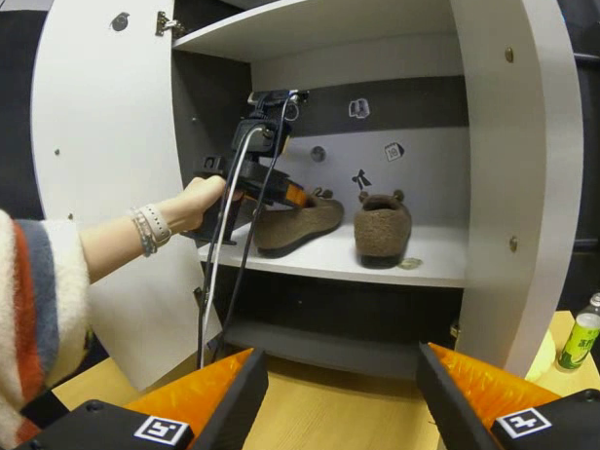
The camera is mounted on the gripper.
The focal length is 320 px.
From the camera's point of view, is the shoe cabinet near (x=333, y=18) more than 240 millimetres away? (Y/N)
Y

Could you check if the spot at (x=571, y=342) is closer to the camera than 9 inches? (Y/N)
N

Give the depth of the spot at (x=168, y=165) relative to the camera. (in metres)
0.504 metres

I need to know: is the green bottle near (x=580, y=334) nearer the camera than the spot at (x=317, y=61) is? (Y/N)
Y

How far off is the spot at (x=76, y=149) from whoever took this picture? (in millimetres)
343 millimetres

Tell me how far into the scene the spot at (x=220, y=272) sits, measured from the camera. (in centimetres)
62.7 centimetres

